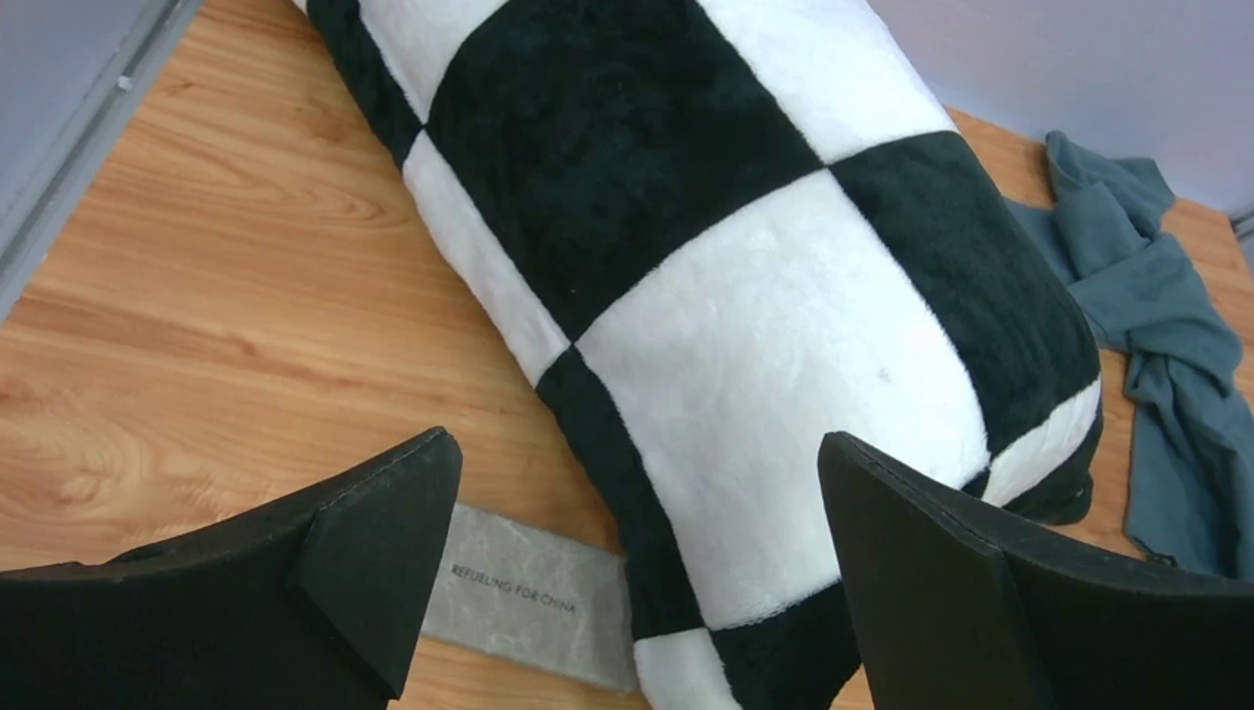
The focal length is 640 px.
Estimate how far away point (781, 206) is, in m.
0.273
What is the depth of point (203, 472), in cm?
33.1
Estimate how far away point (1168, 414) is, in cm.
56.8
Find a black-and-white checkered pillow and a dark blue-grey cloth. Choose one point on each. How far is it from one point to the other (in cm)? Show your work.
Black-and-white checkered pillow: pixel (750, 266), depth ≈ 26.7 cm
Dark blue-grey cloth: pixel (1121, 262), depth ≈ 61.1 cm
Gap across the image ≈ 42.5 cm
Depth gap = 61.1 − 26.7 = 34.4 cm
Total distance = √(gap across the image² + depth gap²) = √(42.5² + 34.4²) = 54.7 cm
